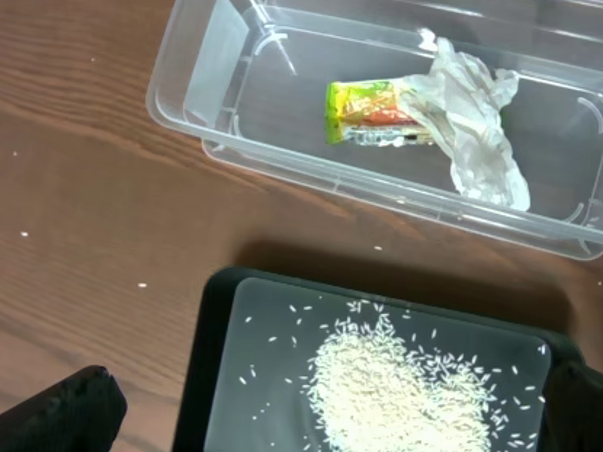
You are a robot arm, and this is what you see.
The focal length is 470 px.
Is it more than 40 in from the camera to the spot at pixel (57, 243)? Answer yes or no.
No

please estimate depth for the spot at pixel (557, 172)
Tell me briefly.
Maybe 13.6 in.

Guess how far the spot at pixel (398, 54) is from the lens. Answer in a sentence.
That's 15.0 in.

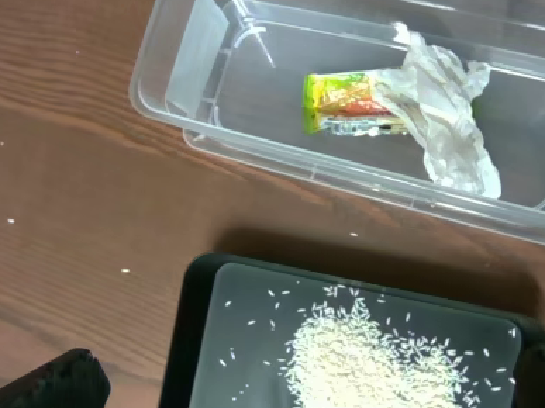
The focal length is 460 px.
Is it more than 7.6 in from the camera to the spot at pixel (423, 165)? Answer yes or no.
Yes

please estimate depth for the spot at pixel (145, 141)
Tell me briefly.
Maybe 16.9 in.

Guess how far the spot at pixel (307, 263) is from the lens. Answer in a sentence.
That's 14.9 in.

